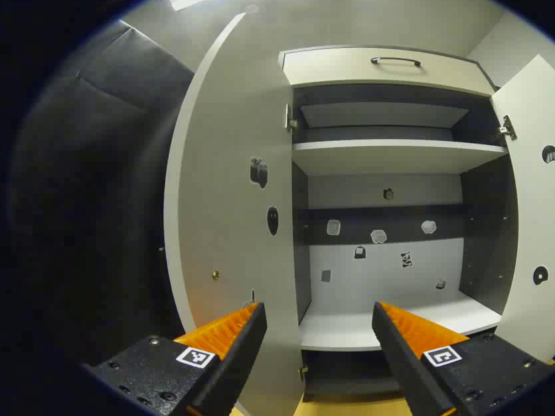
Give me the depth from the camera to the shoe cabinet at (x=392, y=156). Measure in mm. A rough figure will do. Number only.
387
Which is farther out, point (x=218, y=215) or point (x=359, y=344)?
point (x=359, y=344)
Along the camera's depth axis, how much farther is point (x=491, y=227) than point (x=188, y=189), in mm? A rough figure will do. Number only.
191
